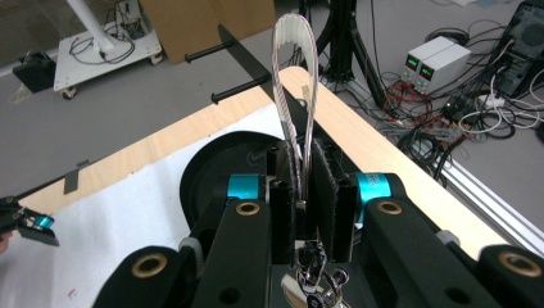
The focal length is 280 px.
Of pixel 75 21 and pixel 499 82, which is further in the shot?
pixel 75 21

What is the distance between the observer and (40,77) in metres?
1.769

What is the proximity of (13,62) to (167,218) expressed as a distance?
101.71 inches

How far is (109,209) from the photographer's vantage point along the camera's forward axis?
1.259 ft

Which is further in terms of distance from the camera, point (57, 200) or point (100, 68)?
point (100, 68)

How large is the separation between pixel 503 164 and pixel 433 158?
0.797ft

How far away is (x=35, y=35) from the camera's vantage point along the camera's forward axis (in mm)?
2028

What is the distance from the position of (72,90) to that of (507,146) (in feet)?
7.401

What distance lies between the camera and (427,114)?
118.7 centimetres

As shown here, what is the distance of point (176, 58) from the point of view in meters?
1.727

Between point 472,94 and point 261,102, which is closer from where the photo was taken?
point 261,102

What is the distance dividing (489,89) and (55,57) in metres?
2.633

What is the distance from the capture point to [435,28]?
1593 millimetres

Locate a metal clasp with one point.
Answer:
[314,272]

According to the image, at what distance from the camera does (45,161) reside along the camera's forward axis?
4.638 feet

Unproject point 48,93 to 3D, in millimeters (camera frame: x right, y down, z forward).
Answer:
(-1453, -393, 1795)

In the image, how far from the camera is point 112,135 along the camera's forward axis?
4.757 ft

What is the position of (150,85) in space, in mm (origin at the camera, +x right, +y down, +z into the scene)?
(-727, -409, 1667)
